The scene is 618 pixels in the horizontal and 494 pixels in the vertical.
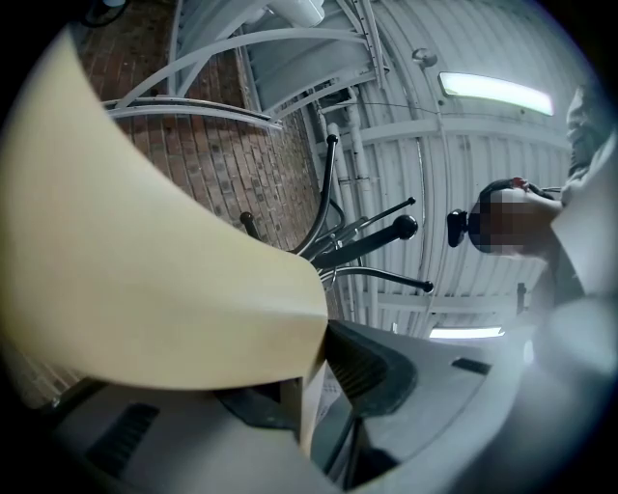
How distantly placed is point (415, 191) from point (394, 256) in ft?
2.530

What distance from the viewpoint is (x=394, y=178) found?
128.0 centimetres

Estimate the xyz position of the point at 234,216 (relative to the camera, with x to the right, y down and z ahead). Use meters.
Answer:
(-0.334, -0.139, 0.594)

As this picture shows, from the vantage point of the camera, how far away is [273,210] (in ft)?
2.649

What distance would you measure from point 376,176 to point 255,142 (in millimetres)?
1213

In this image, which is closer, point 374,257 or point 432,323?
point 374,257

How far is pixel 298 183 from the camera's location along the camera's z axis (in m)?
1.029

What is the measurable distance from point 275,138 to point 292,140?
196 mm

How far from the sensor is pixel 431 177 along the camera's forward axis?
3.569 feet

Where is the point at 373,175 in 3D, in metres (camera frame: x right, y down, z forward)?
(0.661, -0.764, 1.361)

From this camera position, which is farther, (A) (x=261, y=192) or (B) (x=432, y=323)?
(B) (x=432, y=323)

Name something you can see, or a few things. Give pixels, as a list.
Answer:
- rack [328,212]

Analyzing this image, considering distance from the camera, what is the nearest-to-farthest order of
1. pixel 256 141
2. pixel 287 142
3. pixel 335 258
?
pixel 335 258, pixel 256 141, pixel 287 142

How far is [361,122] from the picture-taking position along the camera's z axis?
115.8 cm

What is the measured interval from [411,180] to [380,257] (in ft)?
3.060

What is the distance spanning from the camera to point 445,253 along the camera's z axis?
1.268 meters

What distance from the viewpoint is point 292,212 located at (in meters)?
0.957

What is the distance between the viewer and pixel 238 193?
23.86 inches
